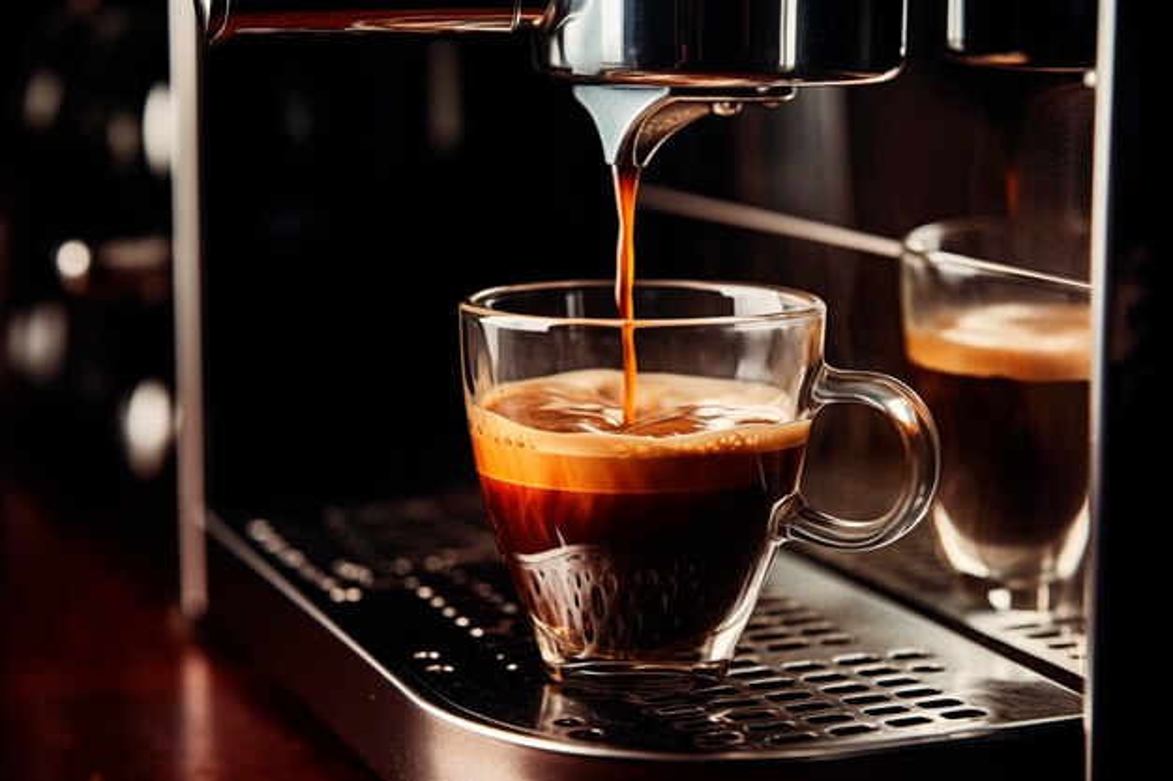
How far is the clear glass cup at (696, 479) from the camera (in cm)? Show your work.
Endpoints: (476, 473), (938, 473)
Physical span ≈ 9.1 cm
Span in the image = 938 - 476 = 462 px
Focal length ≈ 3100 px
Depth = focal length * physical span / span in the image = 3100 * 9.1 / 462 = 61.1 cm
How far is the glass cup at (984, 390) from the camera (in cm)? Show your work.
Endpoints: (996, 216), (994, 605)
Physical span ≈ 8.1 cm
Span in the image = sqrt((996 - 994)^2 + (605 - 216)^2) = 389 px
Depth = focal length * physical span / span in the image = 3100 * 8.1 / 389 = 64.6 cm
